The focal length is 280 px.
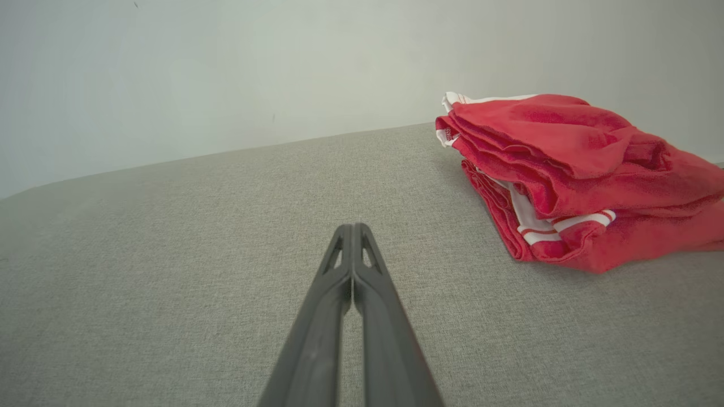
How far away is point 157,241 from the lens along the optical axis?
269 millimetres

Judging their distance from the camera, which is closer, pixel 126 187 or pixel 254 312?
pixel 254 312

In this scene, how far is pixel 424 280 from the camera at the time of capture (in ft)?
0.664

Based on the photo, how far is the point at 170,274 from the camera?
235 mm

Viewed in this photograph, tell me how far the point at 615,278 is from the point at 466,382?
0.131 metres

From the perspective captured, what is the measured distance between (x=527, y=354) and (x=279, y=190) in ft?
0.889

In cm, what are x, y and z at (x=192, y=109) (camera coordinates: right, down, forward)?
(-37.2, -24.9, 59.2)

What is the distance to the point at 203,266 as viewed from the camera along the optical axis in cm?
23.7

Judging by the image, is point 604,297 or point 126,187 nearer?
point 604,297

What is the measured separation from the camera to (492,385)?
0.150 metres

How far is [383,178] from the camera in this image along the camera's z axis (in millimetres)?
307

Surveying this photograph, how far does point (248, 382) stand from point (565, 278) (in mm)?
221

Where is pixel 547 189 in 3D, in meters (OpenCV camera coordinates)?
(0.118, -0.023, 0.176)

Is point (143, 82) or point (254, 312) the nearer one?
point (254, 312)

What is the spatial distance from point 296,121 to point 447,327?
56.9cm

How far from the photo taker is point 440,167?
1.035 ft

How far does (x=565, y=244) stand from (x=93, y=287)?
0.381 m

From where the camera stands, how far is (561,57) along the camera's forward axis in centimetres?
56.6

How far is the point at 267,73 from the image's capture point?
0.559 metres

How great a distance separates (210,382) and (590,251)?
249 mm

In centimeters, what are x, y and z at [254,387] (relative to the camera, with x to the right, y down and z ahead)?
(-6.6, 9.8, 16.5)

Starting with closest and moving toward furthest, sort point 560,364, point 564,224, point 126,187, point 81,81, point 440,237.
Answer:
point 560,364
point 564,224
point 440,237
point 126,187
point 81,81

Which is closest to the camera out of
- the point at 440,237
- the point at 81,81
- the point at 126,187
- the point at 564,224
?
the point at 564,224
